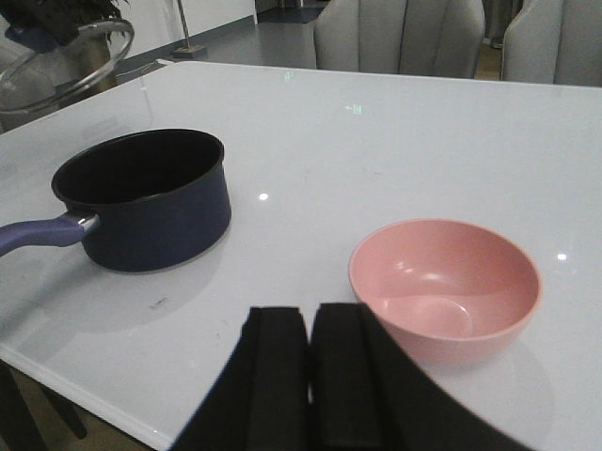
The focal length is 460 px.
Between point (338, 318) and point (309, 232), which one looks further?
point (309, 232)

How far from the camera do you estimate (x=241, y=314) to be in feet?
1.313

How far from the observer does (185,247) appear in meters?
0.457

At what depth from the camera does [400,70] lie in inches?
55.59

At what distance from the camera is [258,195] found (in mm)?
571

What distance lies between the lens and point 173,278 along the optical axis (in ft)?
1.463

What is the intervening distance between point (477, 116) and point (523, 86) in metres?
0.172

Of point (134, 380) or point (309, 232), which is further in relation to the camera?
point (309, 232)

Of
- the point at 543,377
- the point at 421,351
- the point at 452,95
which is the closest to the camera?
the point at 421,351

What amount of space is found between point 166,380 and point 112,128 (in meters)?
0.569

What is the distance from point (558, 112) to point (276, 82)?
52.6 centimetres

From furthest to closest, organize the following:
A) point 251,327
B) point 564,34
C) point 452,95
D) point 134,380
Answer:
point 564,34 > point 452,95 > point 134,380 > point 251,327

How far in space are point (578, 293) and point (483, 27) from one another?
3.181 ft

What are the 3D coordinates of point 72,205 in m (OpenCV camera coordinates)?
(-0.198, -0.008, 0.411)

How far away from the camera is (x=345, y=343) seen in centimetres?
9.5

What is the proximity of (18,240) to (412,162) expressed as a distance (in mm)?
462

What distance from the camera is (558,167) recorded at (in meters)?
0.586

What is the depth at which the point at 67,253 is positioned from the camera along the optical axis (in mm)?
493

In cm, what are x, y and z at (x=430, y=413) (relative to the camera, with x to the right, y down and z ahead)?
(2.0, 3.0, 7.1)

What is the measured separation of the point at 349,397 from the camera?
0.266 feet

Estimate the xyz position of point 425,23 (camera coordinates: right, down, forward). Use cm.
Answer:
(35.6, -53.3, 130.5)

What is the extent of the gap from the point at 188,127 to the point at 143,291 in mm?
412

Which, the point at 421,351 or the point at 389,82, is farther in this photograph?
the point at 389,82
